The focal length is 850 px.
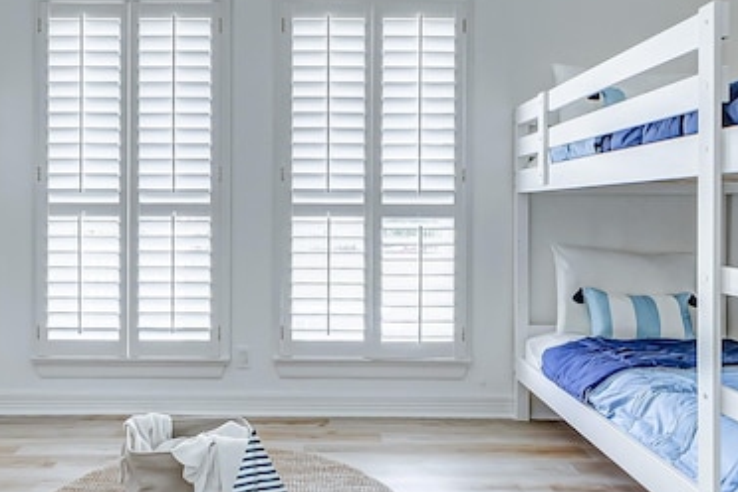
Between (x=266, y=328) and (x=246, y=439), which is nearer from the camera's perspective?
(x=246, y=439)

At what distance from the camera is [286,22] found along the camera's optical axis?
3844mm

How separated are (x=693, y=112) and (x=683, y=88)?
7 centimetres

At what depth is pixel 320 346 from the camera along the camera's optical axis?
154 inches

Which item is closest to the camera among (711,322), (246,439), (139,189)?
(711,322)

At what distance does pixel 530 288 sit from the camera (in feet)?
13.2

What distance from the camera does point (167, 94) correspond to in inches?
149

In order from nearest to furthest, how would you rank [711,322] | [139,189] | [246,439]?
[711,322], [246,439], [139,189]

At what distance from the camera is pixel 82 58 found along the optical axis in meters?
3.74

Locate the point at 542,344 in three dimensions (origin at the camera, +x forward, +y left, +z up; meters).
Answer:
(3.79, -0.74, -0.42)

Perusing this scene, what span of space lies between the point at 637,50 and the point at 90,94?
2390 mm

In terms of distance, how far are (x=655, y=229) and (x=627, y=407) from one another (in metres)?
1.65

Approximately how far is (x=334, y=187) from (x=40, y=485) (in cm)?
178

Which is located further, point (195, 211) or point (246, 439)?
point (195, 211)

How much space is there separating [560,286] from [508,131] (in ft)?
2.43

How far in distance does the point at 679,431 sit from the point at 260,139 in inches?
88.3

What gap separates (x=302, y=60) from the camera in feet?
12.6

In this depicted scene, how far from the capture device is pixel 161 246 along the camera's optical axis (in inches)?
150

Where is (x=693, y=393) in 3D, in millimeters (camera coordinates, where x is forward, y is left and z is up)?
(2463, -884, -403)

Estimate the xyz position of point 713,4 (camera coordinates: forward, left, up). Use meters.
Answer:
(2.09, -0.82, 0.58)

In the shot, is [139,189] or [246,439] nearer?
[246,439]

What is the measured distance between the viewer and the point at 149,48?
377 cm

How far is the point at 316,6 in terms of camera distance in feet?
12.7
